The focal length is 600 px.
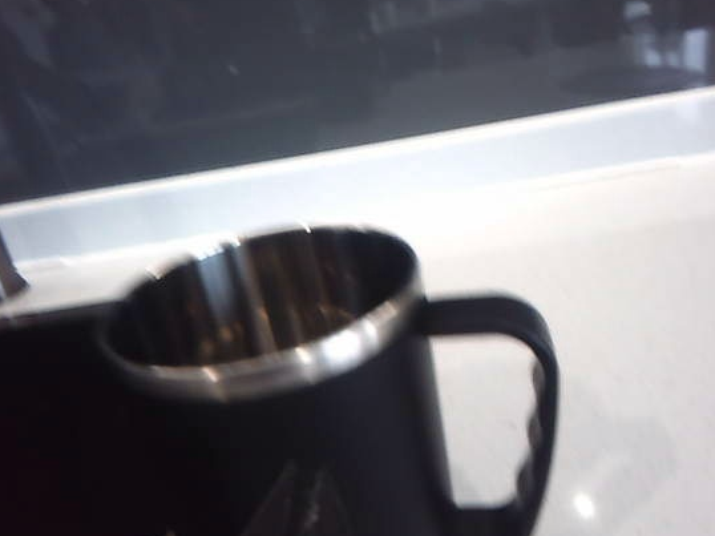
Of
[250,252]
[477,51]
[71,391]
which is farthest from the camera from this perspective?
[477,51]

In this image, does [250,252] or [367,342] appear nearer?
[367,342]

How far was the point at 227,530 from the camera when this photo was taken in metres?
0.142

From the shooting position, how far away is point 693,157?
520mm

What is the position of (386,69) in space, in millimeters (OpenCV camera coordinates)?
(24, -169, 512)

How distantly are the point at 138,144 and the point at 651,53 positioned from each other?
1.470ft

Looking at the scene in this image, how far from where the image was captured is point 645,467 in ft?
0.742

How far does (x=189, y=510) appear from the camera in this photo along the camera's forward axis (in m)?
0.145

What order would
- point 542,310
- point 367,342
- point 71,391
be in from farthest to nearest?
point 71,391 → point 542,310 → point 367,342

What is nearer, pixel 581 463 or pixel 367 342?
pixel 367 342

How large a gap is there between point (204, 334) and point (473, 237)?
305 millimetres

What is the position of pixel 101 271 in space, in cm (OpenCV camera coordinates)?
(-21.3, 0.3, 50.8)

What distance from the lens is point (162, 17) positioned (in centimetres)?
49.0

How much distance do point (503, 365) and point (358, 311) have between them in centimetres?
14.0

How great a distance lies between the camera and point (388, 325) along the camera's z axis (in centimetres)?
13.4

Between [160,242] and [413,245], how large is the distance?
0.234 m

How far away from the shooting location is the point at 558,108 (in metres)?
0.527

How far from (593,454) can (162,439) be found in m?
0.172

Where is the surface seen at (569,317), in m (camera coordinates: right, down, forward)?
(0.115, 0.027, 0.329)

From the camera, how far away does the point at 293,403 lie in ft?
0.414

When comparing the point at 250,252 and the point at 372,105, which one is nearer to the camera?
the point at 250,252

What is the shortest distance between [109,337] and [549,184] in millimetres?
451

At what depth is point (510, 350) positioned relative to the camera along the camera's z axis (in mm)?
309
